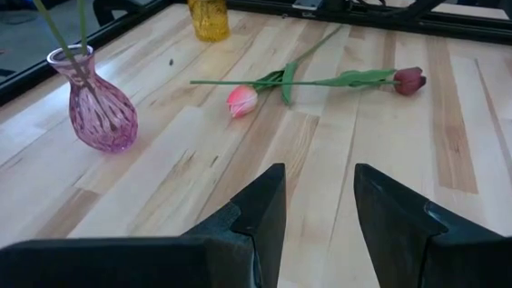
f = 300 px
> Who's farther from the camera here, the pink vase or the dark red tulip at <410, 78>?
the dark red tulip
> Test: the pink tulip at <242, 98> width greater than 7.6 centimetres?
no
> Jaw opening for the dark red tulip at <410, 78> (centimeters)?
4.0 centimetres
